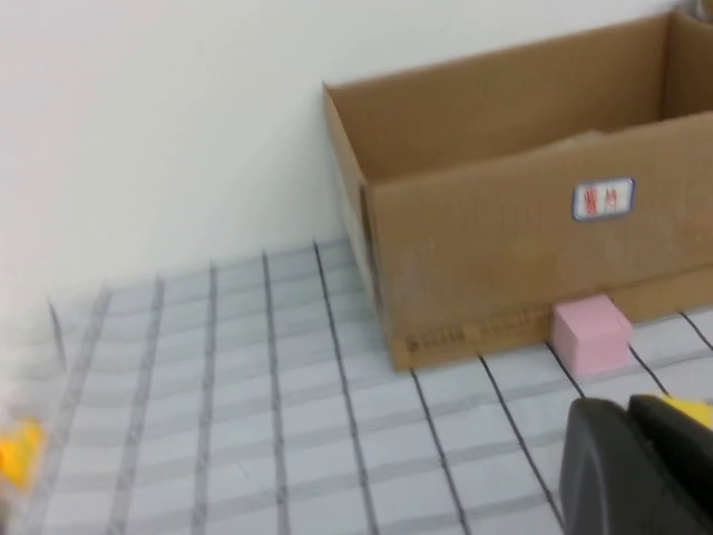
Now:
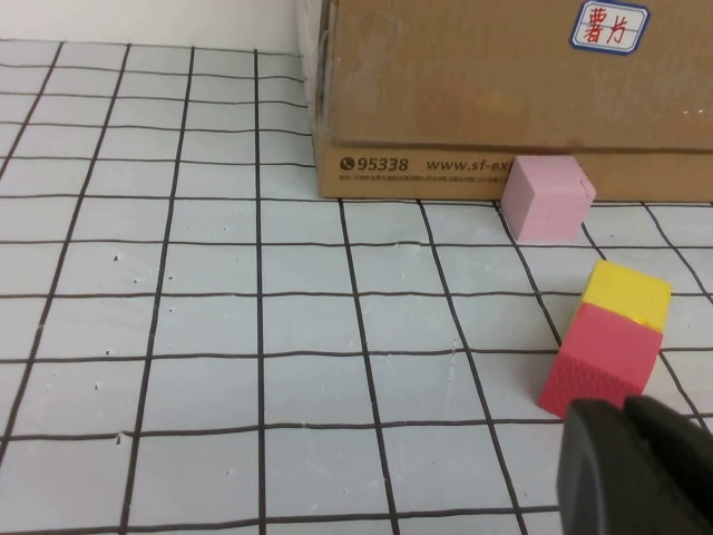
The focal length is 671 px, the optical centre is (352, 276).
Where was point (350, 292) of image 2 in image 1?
[439, 462]
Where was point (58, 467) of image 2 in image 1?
out of view
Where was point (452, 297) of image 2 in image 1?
[527, 447]
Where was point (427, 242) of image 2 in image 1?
[496, 398]
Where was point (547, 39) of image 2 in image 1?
[551, 219]
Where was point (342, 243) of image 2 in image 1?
[424, 416]
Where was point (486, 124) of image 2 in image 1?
[520, 290]
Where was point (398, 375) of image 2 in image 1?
[498, 534]
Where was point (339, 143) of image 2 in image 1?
[401, 332]
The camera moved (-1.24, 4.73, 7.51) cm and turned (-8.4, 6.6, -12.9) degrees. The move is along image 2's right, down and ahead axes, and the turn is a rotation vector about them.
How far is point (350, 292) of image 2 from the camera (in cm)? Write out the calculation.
Match in image 1: (439, 462)
Lens distortion: small
With the camera's turn undone = (439, 462) rotated by (8.4, -6.6, 12.9) degrees = (329, 365)
Shift in y = 365 - 292 = 73 px
Pixels from centre = 365 - 276 = 89 px
Depth = (focal length × move down - pixels from centre × move ahead) / shift = (671 × 4.73 - 89 × 7.51) / 73 = (3173.83 - 668.39) / 73 = 2505.44 / 73 = 34.3 cm
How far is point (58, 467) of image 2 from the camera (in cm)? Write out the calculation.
Match in image 1: out of view, so can't triangulate
Depth by eye ≈ 25.8 cm
